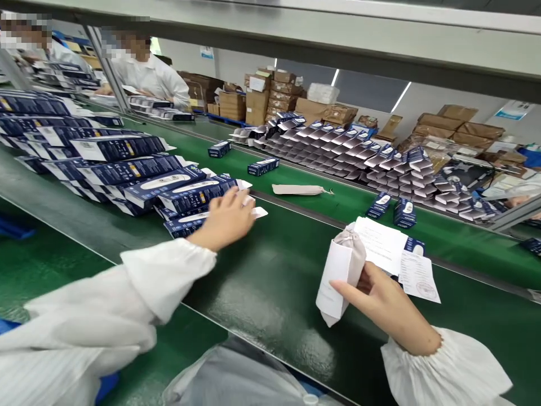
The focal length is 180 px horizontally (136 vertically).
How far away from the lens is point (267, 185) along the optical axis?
2.162ft

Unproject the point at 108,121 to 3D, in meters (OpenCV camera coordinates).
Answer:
(-0.774, -0.528, 0.999)

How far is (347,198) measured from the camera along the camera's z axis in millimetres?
635

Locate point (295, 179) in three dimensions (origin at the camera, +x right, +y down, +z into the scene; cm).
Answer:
(10.6, -12.6, 72.4)

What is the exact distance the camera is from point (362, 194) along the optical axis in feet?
2.163

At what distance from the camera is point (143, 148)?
47.2 cm

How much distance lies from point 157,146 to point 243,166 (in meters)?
0.325

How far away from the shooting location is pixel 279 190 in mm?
601

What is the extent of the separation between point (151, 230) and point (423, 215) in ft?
2.903

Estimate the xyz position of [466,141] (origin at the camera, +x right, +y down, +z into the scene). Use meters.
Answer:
(3.178, -1.336, 2.455)

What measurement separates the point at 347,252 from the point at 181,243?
228mm

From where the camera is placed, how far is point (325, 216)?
509mm

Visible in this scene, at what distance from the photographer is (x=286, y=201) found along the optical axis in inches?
22.50

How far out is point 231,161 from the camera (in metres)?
0.832

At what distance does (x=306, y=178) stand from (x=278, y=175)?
120mm

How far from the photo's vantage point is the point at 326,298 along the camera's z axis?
24.9cm
